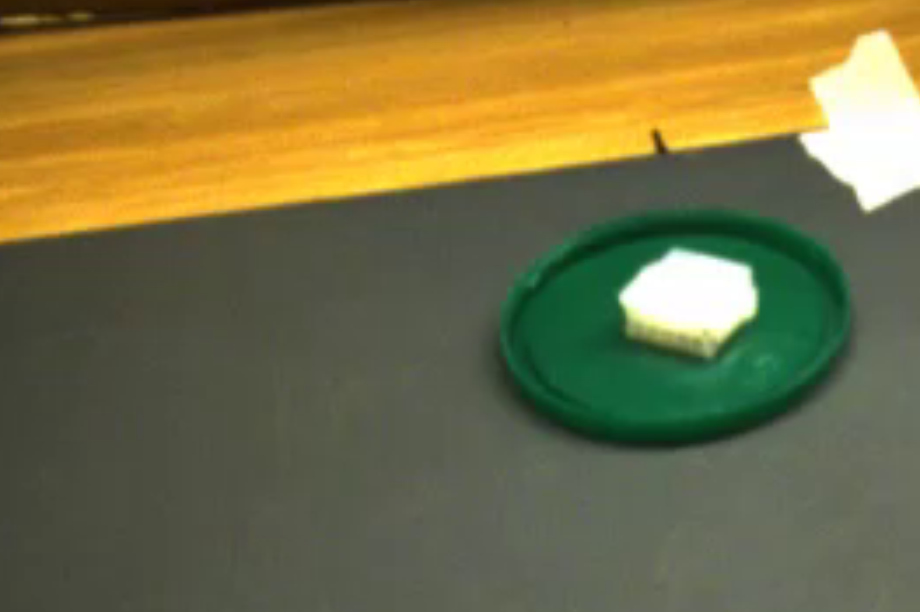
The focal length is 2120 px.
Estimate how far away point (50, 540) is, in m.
0.400
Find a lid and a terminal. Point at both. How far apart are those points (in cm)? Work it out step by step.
Lid: pixel (788, 326), depth ≈ 42.1 cm
Terminal: pixel (687, 299), depth ≈ 42.2 cm
Difference in the image plane ≈ 2.1 cm
Depth difference = 42.2 - 42.1 = 0.1 cm
Straight-line distance = √(difference in the image plane² + depth difference²) = √(2.1² + 0.1²) = 2.1 cm
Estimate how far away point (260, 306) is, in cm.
44.8
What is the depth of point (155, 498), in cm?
40.7
